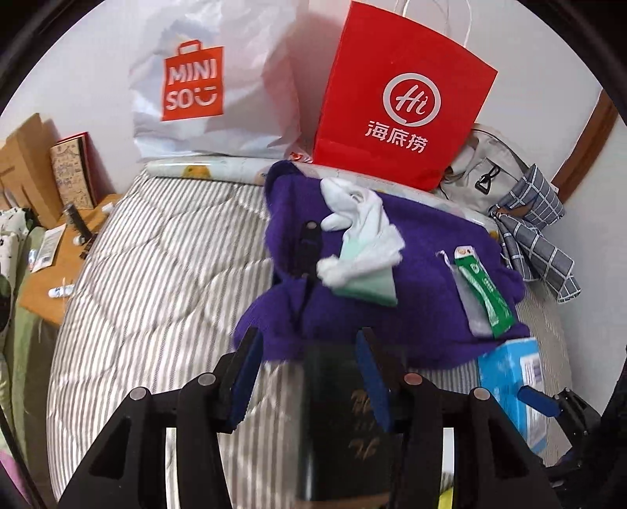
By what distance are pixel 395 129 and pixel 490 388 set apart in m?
0.363

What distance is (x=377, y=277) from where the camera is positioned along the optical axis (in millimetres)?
244

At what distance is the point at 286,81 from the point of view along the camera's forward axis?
0.233m

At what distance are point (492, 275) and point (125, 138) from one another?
2.516ft

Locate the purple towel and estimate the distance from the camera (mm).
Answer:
[423,313], 249 mm

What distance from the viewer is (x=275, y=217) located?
243 mm

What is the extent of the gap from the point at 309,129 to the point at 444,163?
9.05 inches

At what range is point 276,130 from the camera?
27.8 centimetres

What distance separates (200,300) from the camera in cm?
21.6

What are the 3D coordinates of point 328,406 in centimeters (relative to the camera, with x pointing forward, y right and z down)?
(13.2, 1.1, 8.2)

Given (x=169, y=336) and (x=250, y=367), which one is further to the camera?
(x=169, y=336)

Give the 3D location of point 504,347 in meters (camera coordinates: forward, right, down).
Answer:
(0.192, 0.215, 0.083)

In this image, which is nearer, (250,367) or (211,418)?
(211,418)

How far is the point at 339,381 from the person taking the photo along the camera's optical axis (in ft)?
0.464

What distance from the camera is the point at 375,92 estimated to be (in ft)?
0.804

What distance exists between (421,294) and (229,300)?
21.3 centimetres

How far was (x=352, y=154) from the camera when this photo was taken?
0.333 m
